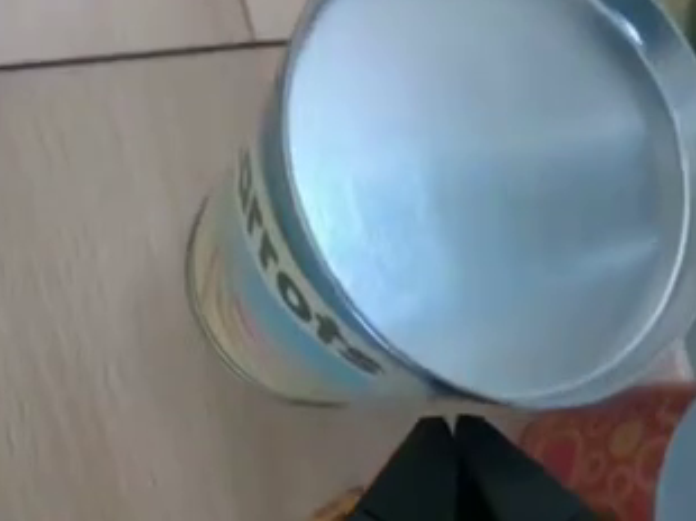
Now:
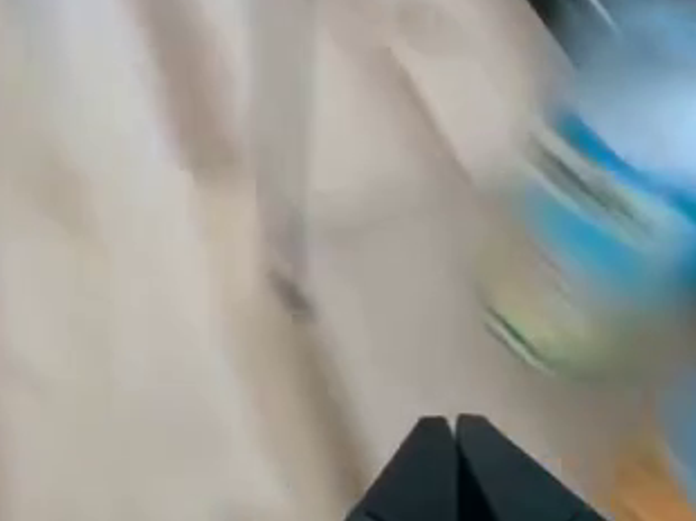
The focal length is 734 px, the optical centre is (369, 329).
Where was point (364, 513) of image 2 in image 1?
on the gripper
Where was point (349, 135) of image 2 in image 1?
[149, 3]
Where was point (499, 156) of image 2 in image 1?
hidden
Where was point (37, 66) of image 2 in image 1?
out of view
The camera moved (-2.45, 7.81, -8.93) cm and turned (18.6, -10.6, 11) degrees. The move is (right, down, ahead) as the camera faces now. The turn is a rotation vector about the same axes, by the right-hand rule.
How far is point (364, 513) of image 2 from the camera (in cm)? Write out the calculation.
In image 1: it moves with the camera, so can't triangulate
Depth ≈ 7.4 cm
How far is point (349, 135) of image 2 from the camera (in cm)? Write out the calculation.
In image 1: (149, 3)
Lens distortion: small
Corrected for the turn = (149, 3) rotated by (-18.6, 10.6, -11) degrees = (272, 296)
Disparity in y = 296 - 135 = 161 px
Pixels from centre = 296 - 329 = -33 px
Depth = (focal length × move down - pixels from centre × move ahead) / disparity = (734 × 7.81 - (-33) × (-8.93)) / 161 = (5732.54 - 294.69) / 161 = 5437.85 / 161 = 33.8 cm
